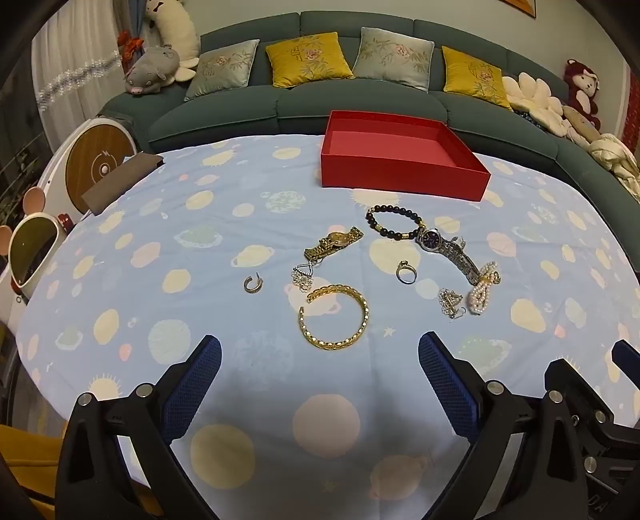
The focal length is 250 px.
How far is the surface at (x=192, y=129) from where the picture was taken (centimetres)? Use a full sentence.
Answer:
The camera is separated from the surface at (x=192, y=129) by 87.6 centimetres.
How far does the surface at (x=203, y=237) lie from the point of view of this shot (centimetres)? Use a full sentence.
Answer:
Measured from the camera, the surface at (x=203, y=237) is 27.2 centimetres away.
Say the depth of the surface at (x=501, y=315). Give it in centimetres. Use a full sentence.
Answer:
The surface at (x=501, y=315) sits 19.0 centimetres from the camera.
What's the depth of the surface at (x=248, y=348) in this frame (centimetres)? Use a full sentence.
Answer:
The range from the camera to the surface at (x=248, y=348) is 18.5 centimetres.
